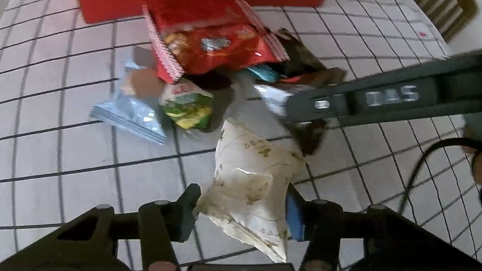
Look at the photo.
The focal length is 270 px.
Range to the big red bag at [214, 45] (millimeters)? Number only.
191
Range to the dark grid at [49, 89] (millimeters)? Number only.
190
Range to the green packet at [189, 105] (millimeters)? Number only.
177
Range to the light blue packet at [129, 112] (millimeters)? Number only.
179
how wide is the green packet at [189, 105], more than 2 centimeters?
Yes.
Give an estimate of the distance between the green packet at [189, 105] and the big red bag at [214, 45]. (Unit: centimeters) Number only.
5.0
